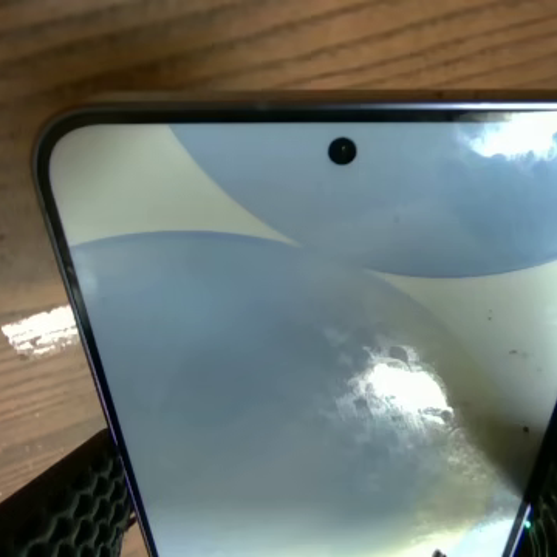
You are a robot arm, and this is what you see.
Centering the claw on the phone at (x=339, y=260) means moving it 0.5 centimeters right and 4.5 centimeters up.
